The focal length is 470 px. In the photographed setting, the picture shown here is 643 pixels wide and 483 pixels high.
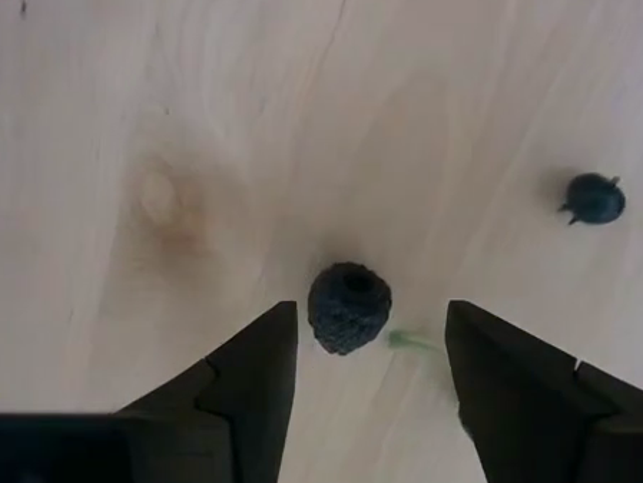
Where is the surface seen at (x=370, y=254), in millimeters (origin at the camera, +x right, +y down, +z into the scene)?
(15, 4, 140)

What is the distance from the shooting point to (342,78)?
0.126 m

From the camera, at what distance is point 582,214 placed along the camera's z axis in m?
0.130

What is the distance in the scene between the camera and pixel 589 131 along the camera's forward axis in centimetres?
13.3

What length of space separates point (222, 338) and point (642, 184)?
0.135 metres

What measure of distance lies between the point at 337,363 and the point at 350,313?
36 millimetres

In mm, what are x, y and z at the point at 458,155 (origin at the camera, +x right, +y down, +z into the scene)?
(39, -25, 133)

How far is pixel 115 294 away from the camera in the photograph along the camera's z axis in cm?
13.9

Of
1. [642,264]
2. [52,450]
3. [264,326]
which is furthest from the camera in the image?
[642,264]

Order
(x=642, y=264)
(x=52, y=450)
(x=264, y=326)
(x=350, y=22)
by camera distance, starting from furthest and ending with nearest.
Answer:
(x=642, y=264), (x=350, y=22), (x=264, y=326), (x=52, y=450)

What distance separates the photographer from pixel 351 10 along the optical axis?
121 mm

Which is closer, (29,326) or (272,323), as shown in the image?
(272,323)

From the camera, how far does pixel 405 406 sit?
6.07 inches

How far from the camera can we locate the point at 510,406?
0.064 meters

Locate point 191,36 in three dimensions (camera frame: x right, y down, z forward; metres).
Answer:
(-0.034, -0.054, 0.121)

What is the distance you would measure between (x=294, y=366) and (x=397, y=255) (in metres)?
0.056

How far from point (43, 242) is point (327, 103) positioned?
9.1 cm

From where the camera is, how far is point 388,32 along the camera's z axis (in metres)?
0.123

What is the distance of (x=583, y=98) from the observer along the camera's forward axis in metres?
0.130

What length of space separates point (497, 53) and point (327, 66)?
0.153 ft

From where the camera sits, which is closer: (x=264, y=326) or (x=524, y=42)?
(x=264, y=326)

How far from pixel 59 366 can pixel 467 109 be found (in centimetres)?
14.6
